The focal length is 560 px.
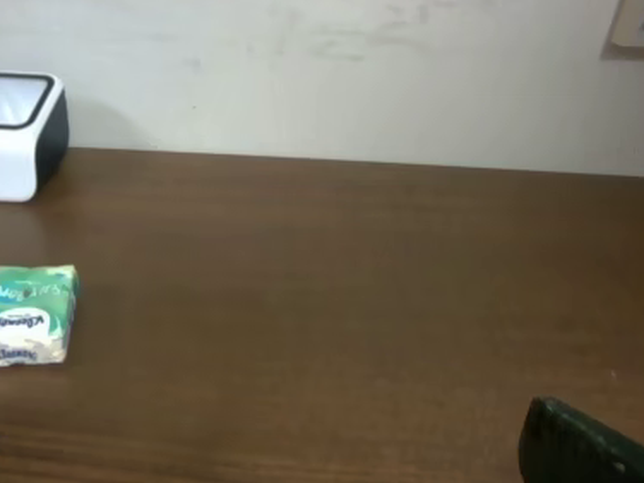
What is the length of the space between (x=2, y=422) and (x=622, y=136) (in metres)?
0.66

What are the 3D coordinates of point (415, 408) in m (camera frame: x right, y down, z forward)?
(0.052, 0.096, 0.333)

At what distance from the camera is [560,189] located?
627 millimetres

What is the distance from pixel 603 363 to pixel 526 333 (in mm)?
48

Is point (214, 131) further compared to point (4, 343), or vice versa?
point (214, 131)

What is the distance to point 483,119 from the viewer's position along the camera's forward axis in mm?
628

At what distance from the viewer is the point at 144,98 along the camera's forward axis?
58.3cm

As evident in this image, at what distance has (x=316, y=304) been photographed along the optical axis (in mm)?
407

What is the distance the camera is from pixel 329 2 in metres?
0.55

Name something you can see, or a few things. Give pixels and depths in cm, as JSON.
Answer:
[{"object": "scanner", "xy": [2, 139], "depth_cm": 45.7}]

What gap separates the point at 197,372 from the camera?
1.096ft

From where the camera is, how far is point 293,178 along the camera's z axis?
0.58m

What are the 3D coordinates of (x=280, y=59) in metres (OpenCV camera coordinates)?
(-0.045, -0.191, 0.575)

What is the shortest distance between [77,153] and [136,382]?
1.188ft

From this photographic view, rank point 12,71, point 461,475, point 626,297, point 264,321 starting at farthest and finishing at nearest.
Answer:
point 12,71 → point 626,297 → point 264,321 → point 461,475

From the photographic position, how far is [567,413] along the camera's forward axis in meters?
0.09

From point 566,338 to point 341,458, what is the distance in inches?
7.73

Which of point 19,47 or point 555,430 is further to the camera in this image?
point 19,47
